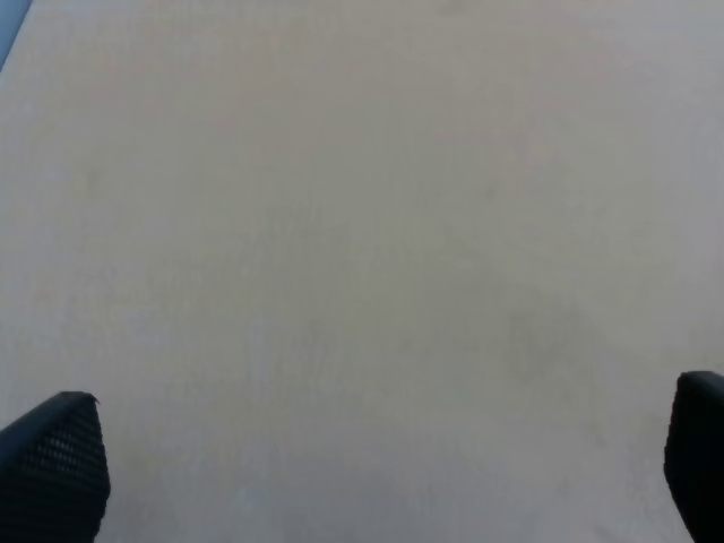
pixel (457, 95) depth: 503 millimeters
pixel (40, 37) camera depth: 524 millimeters
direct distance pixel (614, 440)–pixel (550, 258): 117 millimeters
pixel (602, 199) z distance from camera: 455 millimeters
